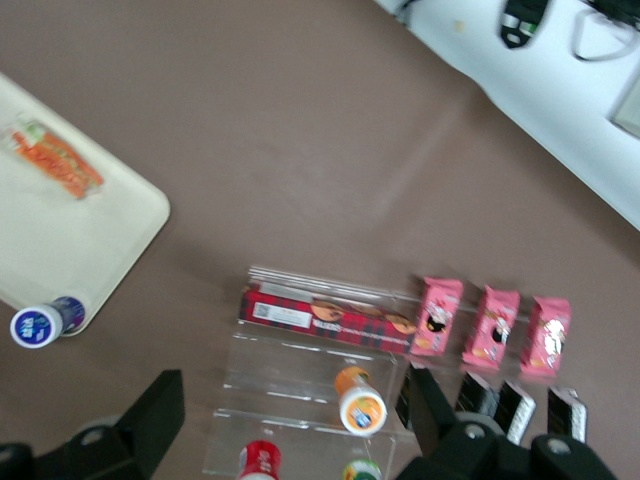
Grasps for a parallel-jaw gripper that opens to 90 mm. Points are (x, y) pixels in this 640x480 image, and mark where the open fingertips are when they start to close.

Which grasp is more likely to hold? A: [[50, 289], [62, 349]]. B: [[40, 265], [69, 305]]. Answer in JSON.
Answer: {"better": "A", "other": "slips"}

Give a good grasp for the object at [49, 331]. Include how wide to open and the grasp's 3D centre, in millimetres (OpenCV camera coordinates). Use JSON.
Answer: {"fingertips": [[35, 297], [60, 345]], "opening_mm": 74, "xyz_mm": [-381, 112, 526]}

